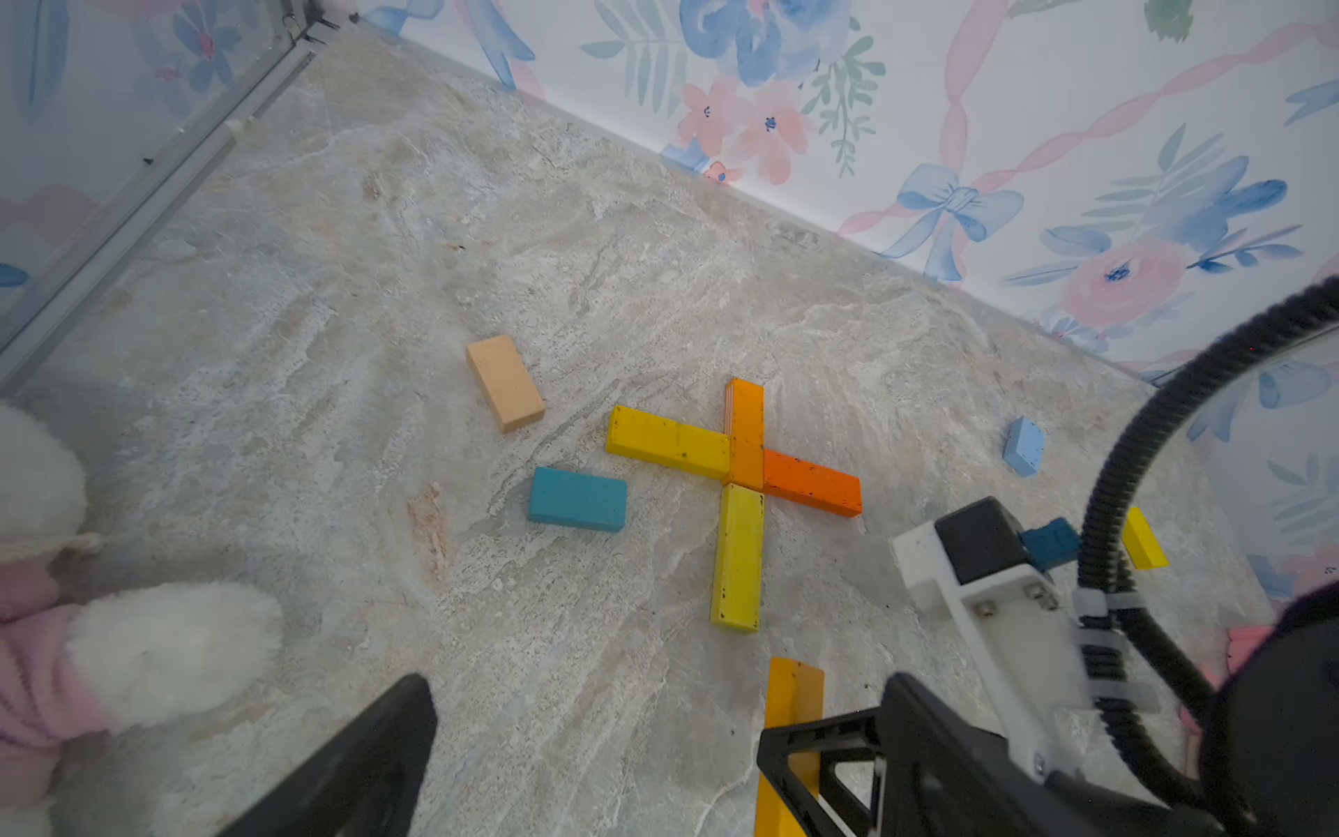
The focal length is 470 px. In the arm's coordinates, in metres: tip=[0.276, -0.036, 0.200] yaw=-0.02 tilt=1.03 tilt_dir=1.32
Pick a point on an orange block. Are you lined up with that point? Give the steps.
Orange block: pixel (797, 480)
Spot straight below the gripper: (536, 702)
Error right in the picture: about 0.174 m
Error up in the picture: about 0.137 m
Picture right, in the arm's axes = (cos(yaw), sin(yaw)) = (cos(-0.02), sin(-0.02)) = (1.000, -0.020)
Picture up, in the arm's axes = (-sin(yaw), cos(yaw)) = (0.020, 1.000)
Move = error right * picture right + error up * picture up = 0.174 * (1.000, -0.020) + 0.137 * (0.020, 1.000) = (0.177, 0.134) m
New position = tip + move = (0.276, -0.036) + (0.177, 0.134) = (0.453, 0.098) m
Length of the move = sqrt(0.177^2 + 0.134^2) = 0.222 m
Lined up (within 0.02 m)? 0.222 >= 0.02, so no
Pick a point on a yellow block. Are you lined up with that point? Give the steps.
Yellow block: pixel (648, 437)
Spot straight below the gripper: (536, 702)
Error right in the picture: about 0.055 m
Error up in the picture: about 0.149 m
Picture right, in the arm's axes = (cos(yaw), sin(yaw)) = (cos(-0.02), sin(-0.02)) = (1.000, -0.020)
Picture up, in the arm's axes = (-sin(yaw), cos(yaw)) = (0.020, 1.000)
Move = error right * picture right + error up * picture up = 0.055 * (1.000, -0.020) + 0.149 * (0.020, 1.000) = (0.058, 0.148) m
New position = tip + move = (0.276, -0.036) + (0.058, 0.148) = (0.334, 0.112) m
Length of the move = sqrt(0.058^2 + 0.148^2) = 0.159 m
Lined up (within 0.02 m)? 0.159 >= 0.02, so no
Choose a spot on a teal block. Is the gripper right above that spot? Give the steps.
Teal block: pixel (583, 501)
Spot straight below the gripper: (536, 702)
Error right in the picture: about 0.013 m
Error up in the picture: about 0.101 m
Picture right, in the arm's axes = (cos(yaw), sin(yaw)) = (cos(-0.02), sin(-0.02)) = (1.000, -0.020)
Picture up, in the arm's axes = (-sin(yaw), cos(yaw)) = (0.020, 1.000)
Move = error right * picture right + error up * picture up = 0.013 * (1.000, -0.020) + 0.101 * (0.020, 1.000) = (0.015, 0.101) m
New position = tip + move = (0.276, -0.036) + (0.015, 0.101) = (0.291, 0.065) m
Length of the move = sqrt(0.015^2 + 0.101^2) = 0.102 m
Lined up (within 0.02 m)? 0.102 >= 0.02, so no
